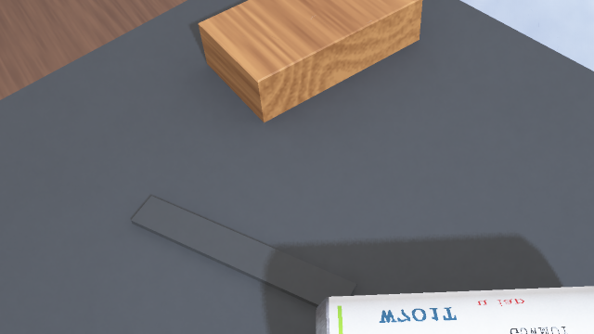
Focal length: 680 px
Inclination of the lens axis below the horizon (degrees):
49
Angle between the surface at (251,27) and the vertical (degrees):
90
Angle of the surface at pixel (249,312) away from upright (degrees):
90
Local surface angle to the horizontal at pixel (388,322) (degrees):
16
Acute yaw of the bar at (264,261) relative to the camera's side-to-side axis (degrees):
29
